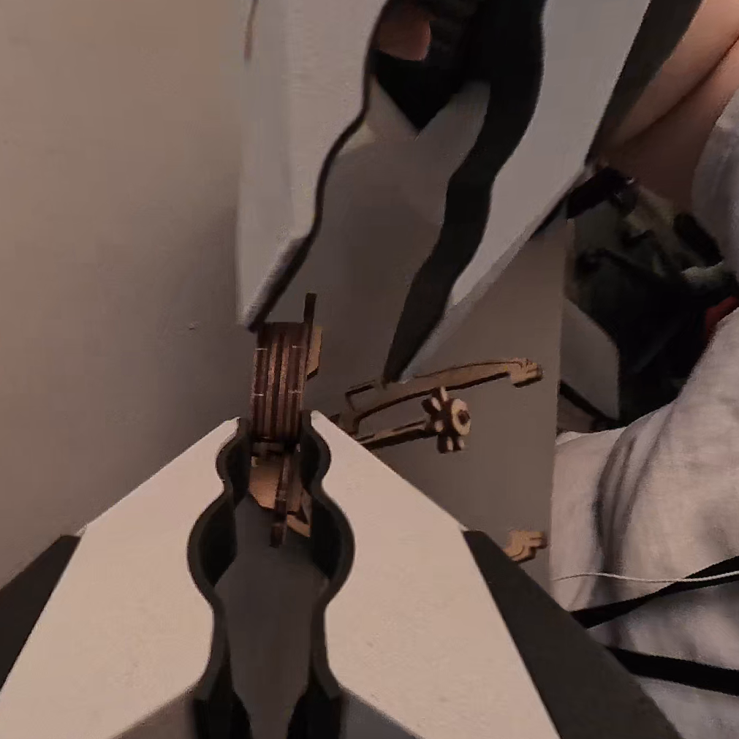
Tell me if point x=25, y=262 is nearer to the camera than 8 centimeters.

No

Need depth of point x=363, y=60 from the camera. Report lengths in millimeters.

Approx. 129 millimeters

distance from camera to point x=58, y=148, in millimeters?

Approx. 191 millimeters

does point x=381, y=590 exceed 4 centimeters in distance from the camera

Yes

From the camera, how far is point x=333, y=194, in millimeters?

Approx. 277 millimeters

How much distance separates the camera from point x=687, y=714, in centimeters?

Approx. 29.3 centimeters

